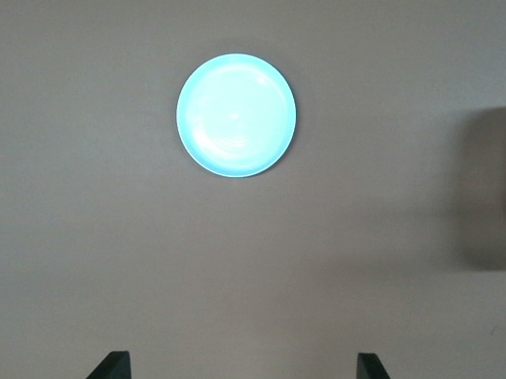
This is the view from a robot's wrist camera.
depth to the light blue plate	23.7 inches
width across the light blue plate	7.3 inches
